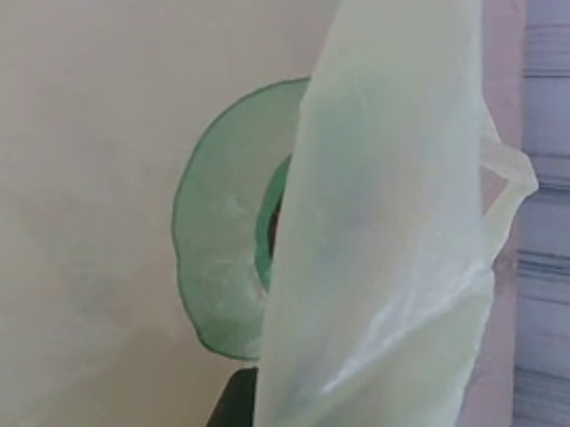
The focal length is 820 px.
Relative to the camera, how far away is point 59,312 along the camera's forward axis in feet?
0.960

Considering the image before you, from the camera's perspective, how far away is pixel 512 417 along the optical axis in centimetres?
78.1

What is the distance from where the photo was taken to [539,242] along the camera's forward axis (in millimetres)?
788

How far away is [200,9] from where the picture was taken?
13.20 inches

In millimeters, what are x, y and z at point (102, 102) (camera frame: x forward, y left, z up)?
(296, 67, 41)

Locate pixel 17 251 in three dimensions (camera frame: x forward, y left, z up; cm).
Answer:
(27.4, 8.9, -1.2)

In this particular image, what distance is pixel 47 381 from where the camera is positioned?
293 millimetres

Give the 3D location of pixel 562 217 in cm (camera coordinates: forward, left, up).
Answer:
(77.2, -25.7, -0.3)

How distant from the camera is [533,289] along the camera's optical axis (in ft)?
2.627

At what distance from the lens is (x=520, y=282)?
80.6 centimetres

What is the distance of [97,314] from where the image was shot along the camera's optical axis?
0.996ft

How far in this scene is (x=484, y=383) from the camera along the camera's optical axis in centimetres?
71.4
